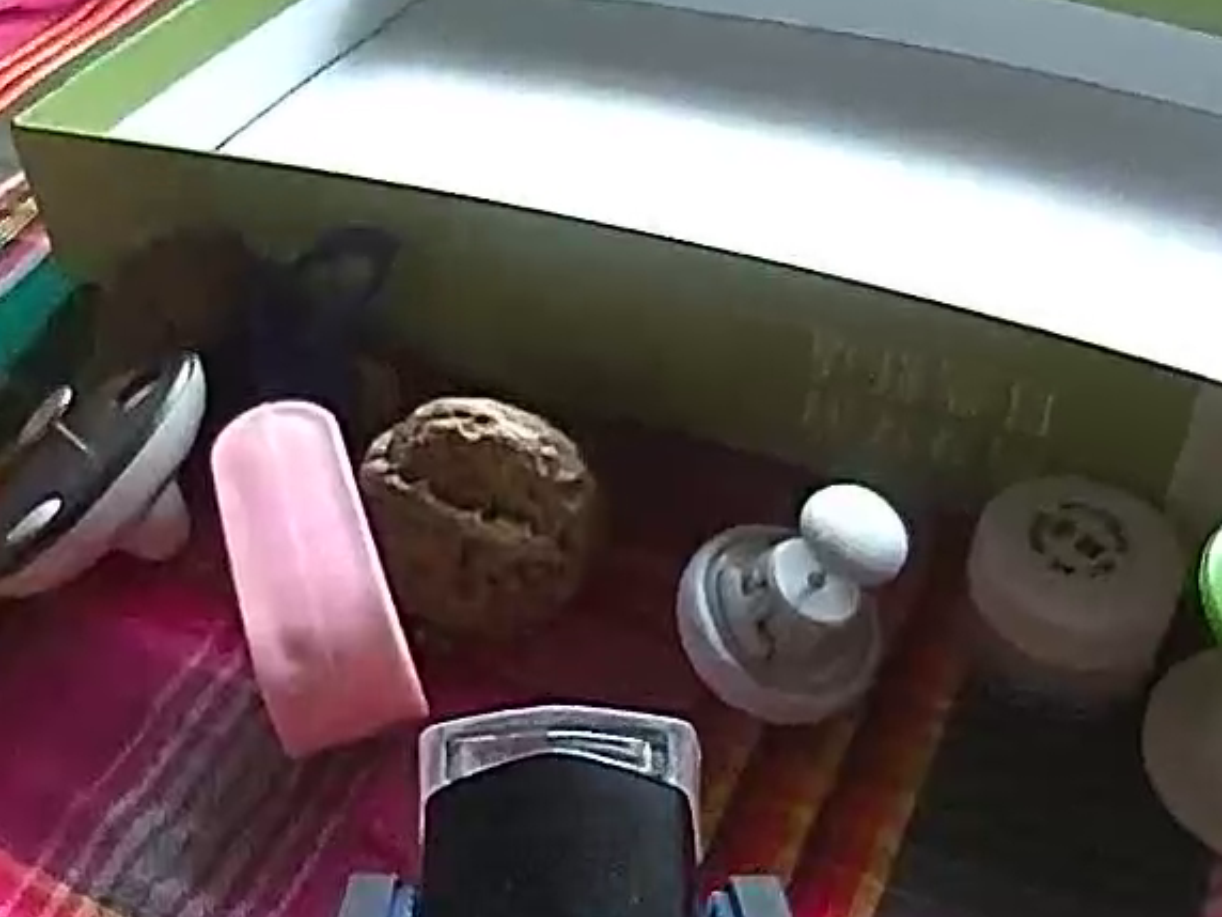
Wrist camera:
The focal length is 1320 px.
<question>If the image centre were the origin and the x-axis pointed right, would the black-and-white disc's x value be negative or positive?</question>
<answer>negative</answer>
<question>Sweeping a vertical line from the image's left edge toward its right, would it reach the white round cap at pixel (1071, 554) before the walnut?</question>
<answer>no</answer>
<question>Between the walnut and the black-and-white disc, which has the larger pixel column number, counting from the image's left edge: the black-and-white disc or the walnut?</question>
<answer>the walnut</answer>
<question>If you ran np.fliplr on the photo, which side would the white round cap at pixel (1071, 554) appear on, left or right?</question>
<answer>left</answer>
